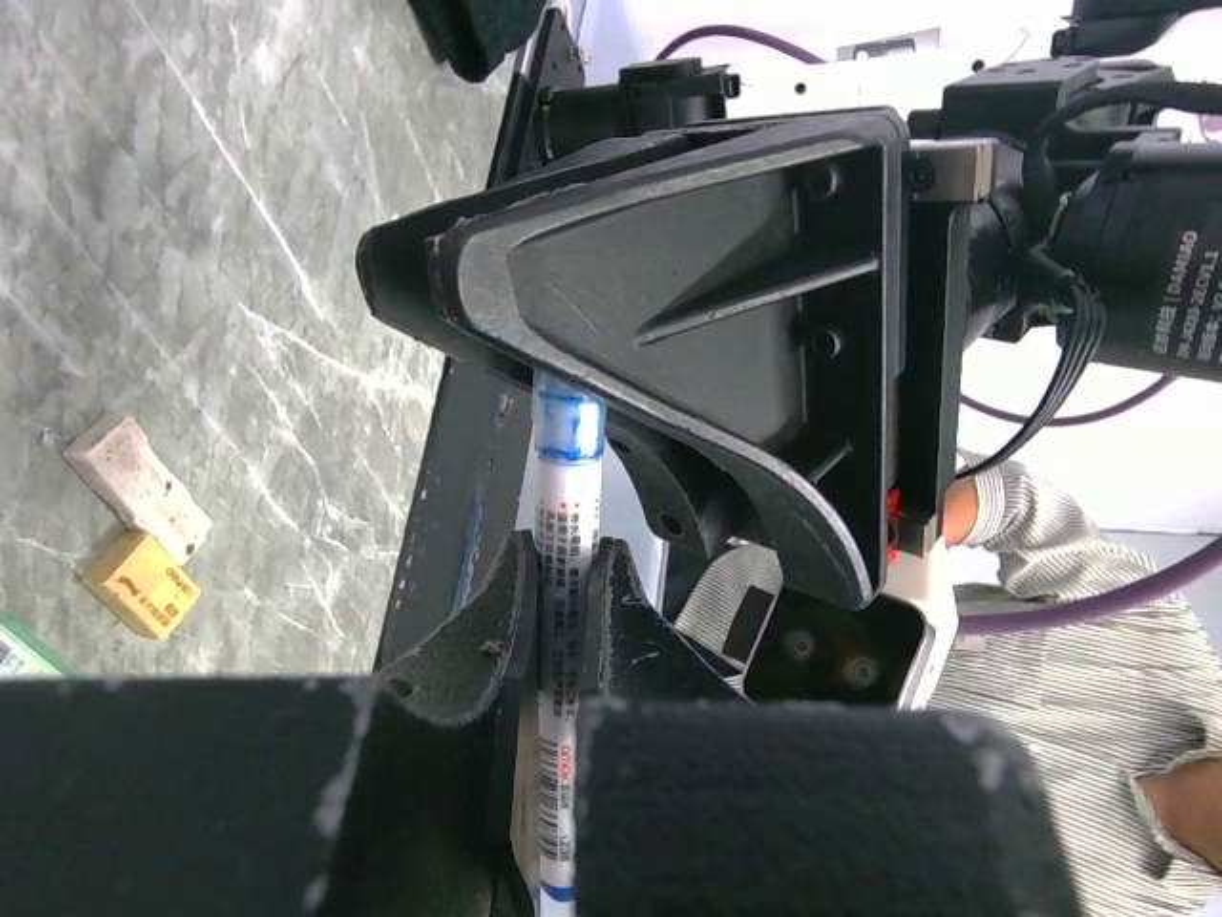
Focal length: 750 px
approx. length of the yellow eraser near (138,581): 35 mm
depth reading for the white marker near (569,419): 121 mm
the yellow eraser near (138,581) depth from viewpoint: 248 mm
